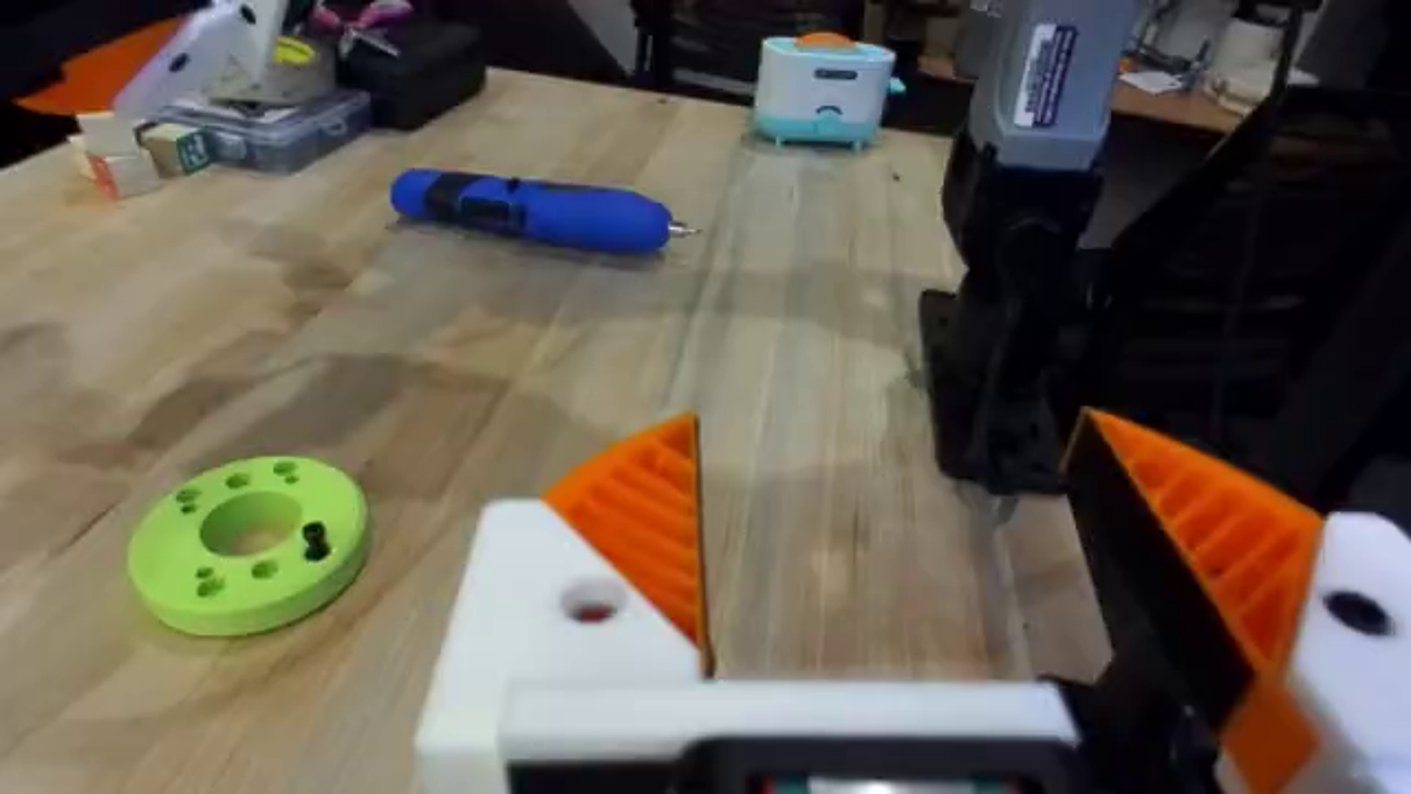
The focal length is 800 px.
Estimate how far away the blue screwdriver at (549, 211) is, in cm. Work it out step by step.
True span ≈ 23.0 cm
Edge pixels: (390, 192), (697, 230)
Span in pixels = √((697 - 390)² + (230 - 192)²) = 309 px
Depth = focal length · true span / span in pixels = 800 · 23.0 / 309 = 59.5 cm
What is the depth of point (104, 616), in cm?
31.4
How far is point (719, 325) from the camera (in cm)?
53.5
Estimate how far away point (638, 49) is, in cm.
193.8
